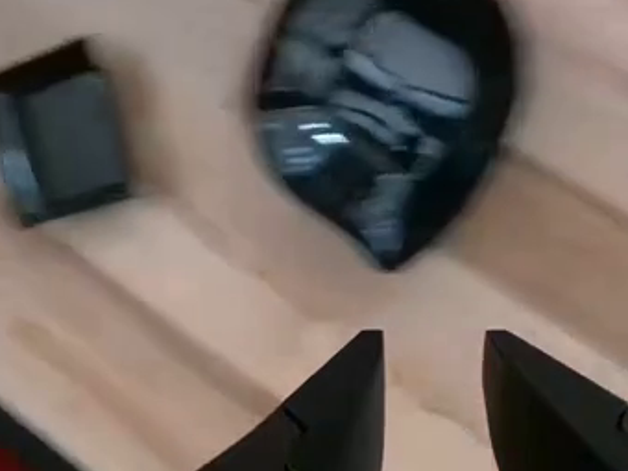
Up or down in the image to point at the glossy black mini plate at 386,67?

up

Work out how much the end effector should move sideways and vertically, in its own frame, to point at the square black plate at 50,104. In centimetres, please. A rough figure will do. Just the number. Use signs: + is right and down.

-14, -3

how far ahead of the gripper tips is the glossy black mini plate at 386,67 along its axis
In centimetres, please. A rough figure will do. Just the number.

10

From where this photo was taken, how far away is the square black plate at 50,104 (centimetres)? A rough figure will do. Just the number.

24

